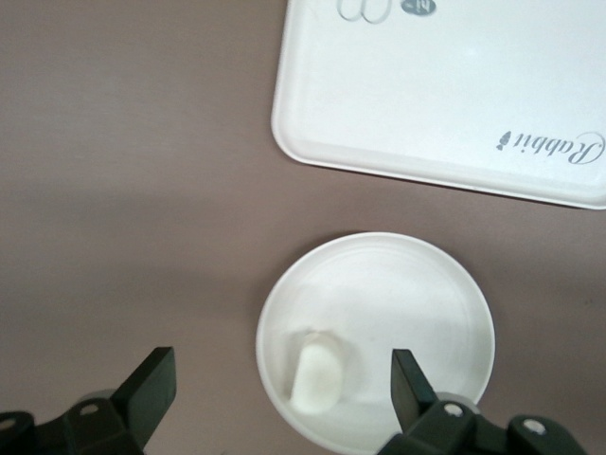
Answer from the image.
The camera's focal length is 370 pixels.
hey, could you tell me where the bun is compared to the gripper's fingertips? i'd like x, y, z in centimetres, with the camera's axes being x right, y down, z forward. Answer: (1.9, 5.6, 14.3)
